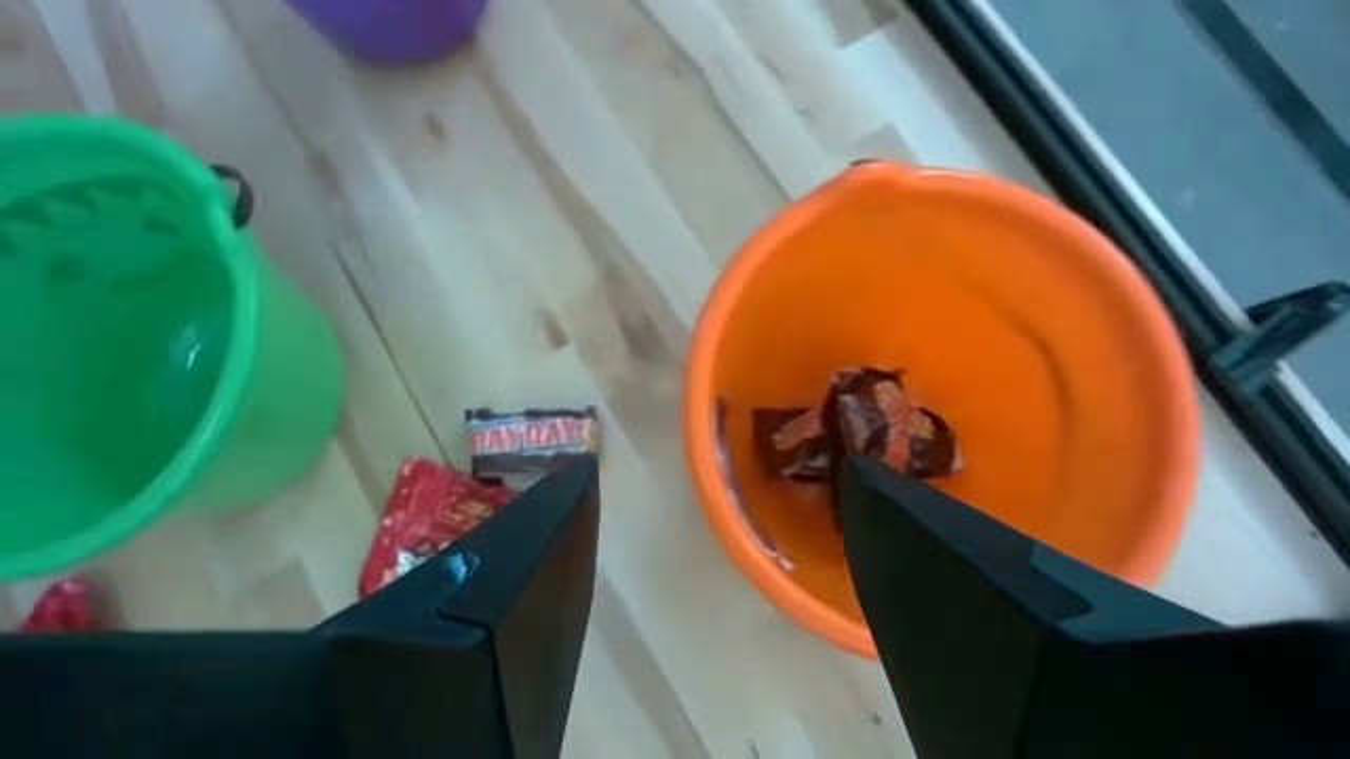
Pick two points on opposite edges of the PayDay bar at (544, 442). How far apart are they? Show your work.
Actual size ≈ 6.4 cm
Opposite edges: (469, 442), (598, 442)
Size in pixels = 598 - 469 = 129 px
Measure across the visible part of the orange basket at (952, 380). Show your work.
Actual size ≈ 16.7 cm
Opposite edges: (687, 457), (1176, 331)
Size in pixels = sqrt((1176 - 687)^2 + (457 - 331)^2) = 505 px
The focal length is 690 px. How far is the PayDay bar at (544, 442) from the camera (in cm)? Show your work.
Depth = focal length * actual size / size in pixels = 690 * 6.4 / 129 = 34.2 cm
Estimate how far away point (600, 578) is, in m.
0.344
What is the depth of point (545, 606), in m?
0.074
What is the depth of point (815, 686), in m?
0.332
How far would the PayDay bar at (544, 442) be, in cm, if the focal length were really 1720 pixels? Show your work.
Depth = focal length * actual size / size in pixels = 1720 * 6.4 / 129 = 85.3 cm
